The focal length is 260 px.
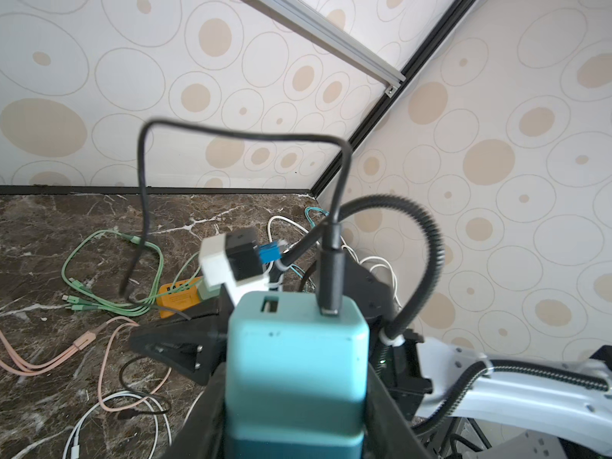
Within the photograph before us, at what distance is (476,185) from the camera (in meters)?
0.69

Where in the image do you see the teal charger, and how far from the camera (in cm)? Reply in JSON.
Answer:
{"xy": [295, 349], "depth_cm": 7.0}

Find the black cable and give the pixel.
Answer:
[246, 133]

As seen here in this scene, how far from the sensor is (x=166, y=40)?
40.3 cm

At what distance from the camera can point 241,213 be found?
691 millimetres

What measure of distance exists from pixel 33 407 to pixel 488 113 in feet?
3.22

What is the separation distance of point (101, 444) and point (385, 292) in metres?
0.39

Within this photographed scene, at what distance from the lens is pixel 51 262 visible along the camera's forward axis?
0.38m

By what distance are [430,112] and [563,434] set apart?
27.79 inches

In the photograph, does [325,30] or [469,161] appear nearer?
[325,30]

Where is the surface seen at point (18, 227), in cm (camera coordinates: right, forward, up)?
(-45.9, 38.1, 0.2)

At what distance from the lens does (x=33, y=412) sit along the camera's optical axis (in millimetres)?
287

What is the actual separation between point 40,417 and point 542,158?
0.97 meters

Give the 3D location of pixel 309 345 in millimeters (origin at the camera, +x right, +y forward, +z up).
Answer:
(1, 70, -30)

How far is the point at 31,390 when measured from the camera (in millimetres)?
296

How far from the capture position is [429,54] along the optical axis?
71.8 centimetres

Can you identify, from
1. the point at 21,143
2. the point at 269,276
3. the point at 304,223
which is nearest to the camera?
the point at 269,276

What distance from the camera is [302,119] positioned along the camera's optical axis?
2.324 feet

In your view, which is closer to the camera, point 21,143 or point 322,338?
point 322,338
